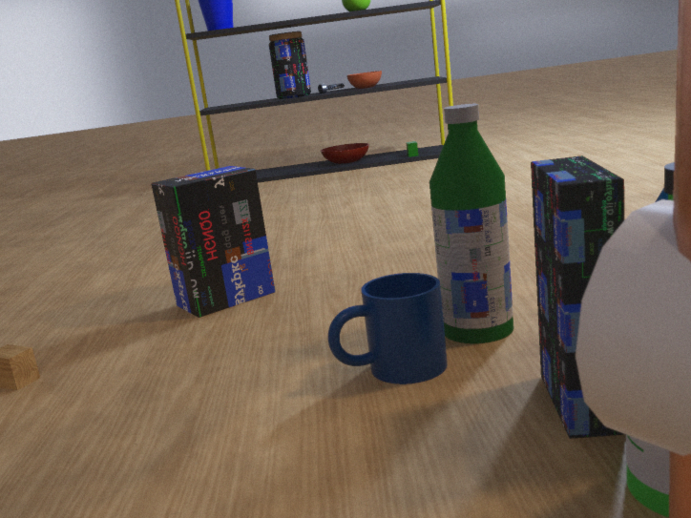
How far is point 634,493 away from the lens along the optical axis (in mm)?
413

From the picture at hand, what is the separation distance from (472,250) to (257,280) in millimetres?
318

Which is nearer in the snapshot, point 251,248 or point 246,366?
point 246,366

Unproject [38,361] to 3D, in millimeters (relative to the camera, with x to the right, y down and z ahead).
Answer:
(-327, 109, 744)

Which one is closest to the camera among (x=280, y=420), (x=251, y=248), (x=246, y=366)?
(x=280, y=420)

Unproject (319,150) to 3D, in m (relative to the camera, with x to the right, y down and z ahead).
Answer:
(-0.080, -0.330, 2.134)

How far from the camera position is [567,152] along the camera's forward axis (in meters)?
1.555

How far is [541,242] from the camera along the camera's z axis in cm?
50.9

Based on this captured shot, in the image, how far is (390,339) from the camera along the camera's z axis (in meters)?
0.579

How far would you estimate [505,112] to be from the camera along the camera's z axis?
248.8cm

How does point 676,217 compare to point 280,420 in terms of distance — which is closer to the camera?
point 676,217

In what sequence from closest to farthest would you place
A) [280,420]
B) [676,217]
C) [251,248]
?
[676,217], [280,420], [251,248]

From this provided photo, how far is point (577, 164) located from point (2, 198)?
189.5cm

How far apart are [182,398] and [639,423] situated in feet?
1.477

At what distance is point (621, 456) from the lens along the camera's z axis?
45.3cm

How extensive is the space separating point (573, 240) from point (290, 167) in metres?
1.405

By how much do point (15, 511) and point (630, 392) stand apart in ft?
1.385

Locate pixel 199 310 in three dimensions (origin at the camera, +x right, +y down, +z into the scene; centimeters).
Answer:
(-16.9, 6.0, 81.1)

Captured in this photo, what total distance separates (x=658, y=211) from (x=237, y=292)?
24.91 inches

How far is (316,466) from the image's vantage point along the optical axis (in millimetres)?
486

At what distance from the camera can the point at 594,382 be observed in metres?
0.249

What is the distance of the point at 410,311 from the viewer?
0.569m
